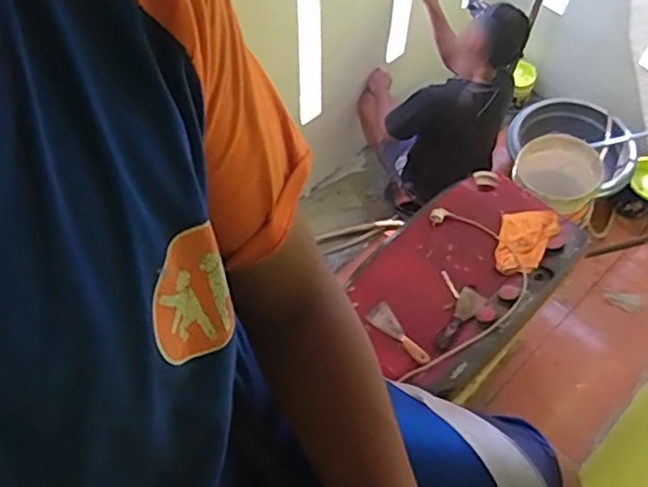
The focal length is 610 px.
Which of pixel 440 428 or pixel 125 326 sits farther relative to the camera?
pixel 440 428

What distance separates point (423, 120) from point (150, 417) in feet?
6.74

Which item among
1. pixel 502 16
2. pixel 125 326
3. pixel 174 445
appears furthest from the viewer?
pixel 502 16

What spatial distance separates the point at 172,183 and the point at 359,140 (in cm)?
257.1

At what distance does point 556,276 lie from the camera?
65.64 inches

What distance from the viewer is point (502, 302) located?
162.6 centimetres

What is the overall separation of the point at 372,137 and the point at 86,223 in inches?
93.92

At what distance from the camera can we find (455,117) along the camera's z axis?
7.055 ft

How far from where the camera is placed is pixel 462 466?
612mm

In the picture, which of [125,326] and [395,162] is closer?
[125,326]

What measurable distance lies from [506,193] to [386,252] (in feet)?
1.36

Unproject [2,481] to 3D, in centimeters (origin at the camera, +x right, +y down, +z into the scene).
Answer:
(-12.1, 9.0, 23.2)

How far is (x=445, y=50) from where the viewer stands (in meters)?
2.25

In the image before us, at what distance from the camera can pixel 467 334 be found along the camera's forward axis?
1.57 metres

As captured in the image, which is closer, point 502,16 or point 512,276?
point 512,276

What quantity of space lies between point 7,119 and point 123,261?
7.2 cm

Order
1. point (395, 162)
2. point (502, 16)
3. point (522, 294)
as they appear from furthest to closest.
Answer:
point (395, 162)
point (502, 16)
point (522, 294)

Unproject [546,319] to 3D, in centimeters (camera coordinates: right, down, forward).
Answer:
(95.5, 32.6, 264.5)

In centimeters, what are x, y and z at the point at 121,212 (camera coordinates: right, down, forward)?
(-8.1, -1.3, 24.7)

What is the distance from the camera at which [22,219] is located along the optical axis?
212 millimetres

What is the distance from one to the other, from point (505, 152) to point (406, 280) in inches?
53.09

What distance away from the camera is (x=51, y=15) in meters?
0.21

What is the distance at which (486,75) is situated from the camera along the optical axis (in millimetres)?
2117
